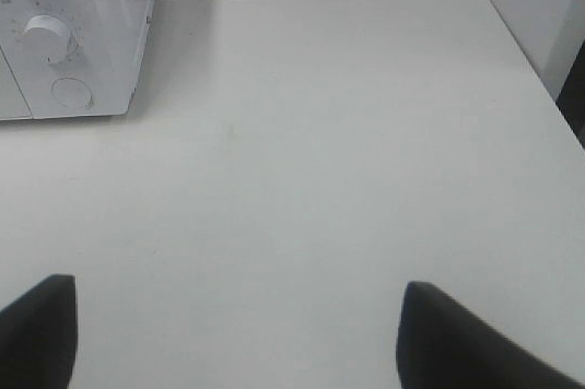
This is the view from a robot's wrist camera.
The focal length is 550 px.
Operator: Would the microwave near x=19, y=25 appear on the right or left if this photo were shown unmirrored? Answer in JSON.
Robot: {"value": "left"}
Operator: Cutting the print down the middle and keeping only the right piece, would you still have most of the microwave near x=19, y=25? Answer in JSON.
Robot: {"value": "no"}
